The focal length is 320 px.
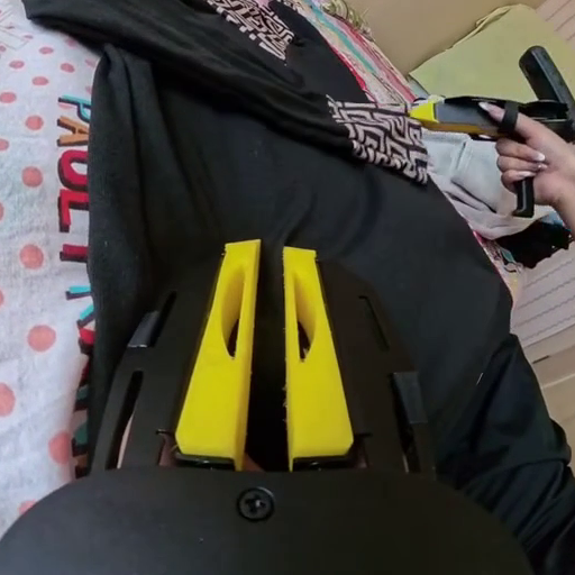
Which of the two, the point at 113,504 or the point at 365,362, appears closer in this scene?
the point at 113,504

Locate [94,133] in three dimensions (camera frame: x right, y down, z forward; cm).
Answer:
(-7.8, -6.1, 10.4)

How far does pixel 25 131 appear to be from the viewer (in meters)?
0.086

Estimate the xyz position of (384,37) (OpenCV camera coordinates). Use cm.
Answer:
(58.0, -139.6, 140.7)

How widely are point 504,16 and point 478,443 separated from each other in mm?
2474

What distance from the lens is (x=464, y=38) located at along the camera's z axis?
153.6cm

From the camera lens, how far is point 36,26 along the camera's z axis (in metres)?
0.104

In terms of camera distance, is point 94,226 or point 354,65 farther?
point 354,65

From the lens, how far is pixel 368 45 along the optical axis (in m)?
1.109

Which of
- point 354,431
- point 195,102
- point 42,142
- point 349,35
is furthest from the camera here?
point 349,35

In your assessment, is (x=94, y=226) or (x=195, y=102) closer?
(x=94, y=226)

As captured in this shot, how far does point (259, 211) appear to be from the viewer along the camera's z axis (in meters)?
0.174

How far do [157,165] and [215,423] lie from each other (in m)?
0.113

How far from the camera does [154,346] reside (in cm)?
8.2

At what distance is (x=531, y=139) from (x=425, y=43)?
196.9cm

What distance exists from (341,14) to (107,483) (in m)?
1.548

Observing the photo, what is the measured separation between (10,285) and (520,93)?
2.410 m

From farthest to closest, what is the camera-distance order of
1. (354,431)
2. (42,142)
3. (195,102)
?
(195,102)
(42,142)
(354,431)

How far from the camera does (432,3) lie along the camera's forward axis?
4.042 ft

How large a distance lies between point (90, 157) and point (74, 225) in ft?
0.099

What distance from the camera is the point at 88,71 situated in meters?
0.120

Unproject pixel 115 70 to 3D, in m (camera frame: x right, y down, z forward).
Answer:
(-0.088, -0.110, 0.123)

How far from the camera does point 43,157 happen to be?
0.292ft
